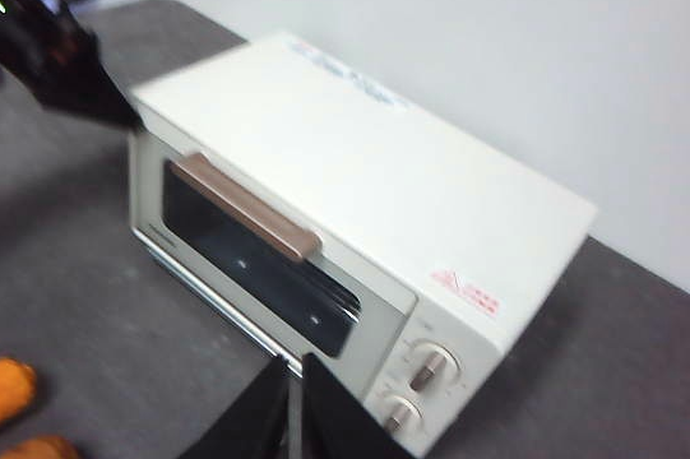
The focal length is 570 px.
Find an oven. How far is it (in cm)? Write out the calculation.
Pixel: (383, 171)
Opposite edges: (145, 81), (517, 339)
Size in the image = √((517 − 145)² + (339 − 81)²) = 453 px
Real size ≈ 35.1 cm
Distance = focal length × real size / size in the image = 570 × 35.1 / 453 = 44.2 cm
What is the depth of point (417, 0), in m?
0.771
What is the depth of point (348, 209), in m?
0.423
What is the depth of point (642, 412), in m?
0.601
